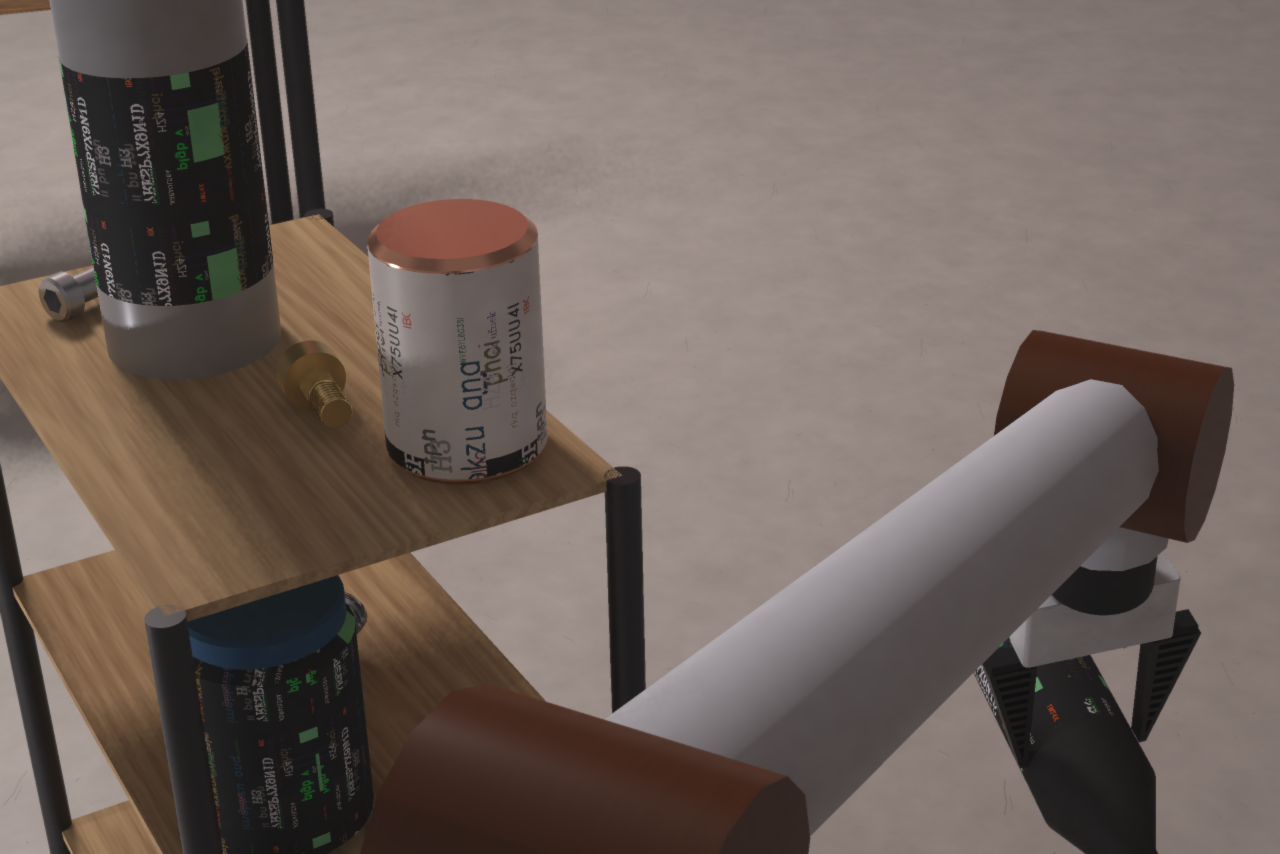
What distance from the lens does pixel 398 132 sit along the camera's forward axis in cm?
286.5

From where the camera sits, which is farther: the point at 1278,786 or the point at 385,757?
the point at 1278,786

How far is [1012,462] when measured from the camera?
3.123 ft

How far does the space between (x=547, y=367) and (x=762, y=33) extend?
1.201 m

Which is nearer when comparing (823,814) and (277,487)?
(823,814)

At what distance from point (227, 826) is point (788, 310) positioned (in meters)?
1.470

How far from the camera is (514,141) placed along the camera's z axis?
2824 mm

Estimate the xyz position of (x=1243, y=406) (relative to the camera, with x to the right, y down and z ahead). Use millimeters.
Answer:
(630, -21, 2100)

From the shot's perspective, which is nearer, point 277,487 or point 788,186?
point 277,487

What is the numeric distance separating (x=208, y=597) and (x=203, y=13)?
0.278 meters

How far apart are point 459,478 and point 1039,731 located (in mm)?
550

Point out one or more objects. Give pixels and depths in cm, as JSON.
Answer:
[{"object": "can", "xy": [459, 339], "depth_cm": 86.0}]

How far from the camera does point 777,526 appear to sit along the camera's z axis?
1.910 m

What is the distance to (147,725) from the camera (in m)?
1.048

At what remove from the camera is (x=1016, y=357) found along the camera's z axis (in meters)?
1.122

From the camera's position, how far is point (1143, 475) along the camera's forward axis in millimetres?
1053

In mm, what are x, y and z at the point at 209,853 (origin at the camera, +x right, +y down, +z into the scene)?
(-184, 183, 863)

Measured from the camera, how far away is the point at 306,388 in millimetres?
944
